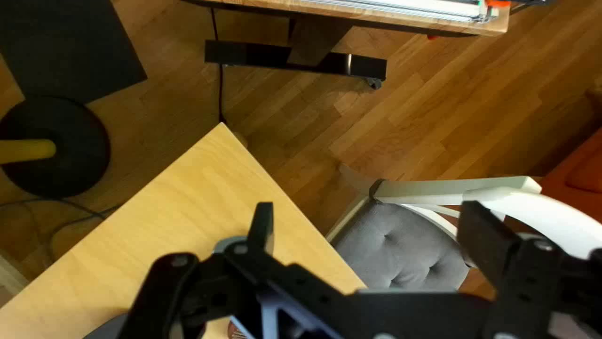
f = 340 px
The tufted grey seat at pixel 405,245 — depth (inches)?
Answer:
~34.7 in
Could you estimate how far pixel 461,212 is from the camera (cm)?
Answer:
~15.8 cm
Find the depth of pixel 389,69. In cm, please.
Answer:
~151.6 cm
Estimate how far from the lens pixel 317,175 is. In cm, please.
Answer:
~151.6 cm
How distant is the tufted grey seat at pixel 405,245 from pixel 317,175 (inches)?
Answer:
~27.0 in
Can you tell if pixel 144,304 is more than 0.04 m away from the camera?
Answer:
Yes
